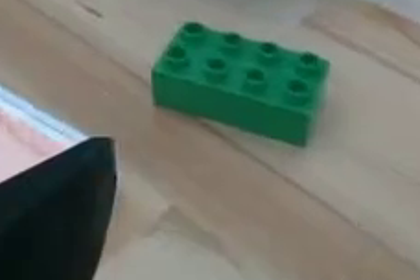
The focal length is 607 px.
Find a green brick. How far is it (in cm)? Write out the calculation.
Pixel: (240, 80)
Edges: (159, 59), (318, 103)
Size in the image = √((318 - 159)² + (103 - 59)²) = 165 px
Actual size ≈ 6.4 cm
Depth = focal length × actual size / size in the image = 607 × 6.4 / 165 = 23.5 cm
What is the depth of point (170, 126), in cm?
23.7
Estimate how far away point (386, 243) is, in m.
0.205
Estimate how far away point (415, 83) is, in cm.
26.5
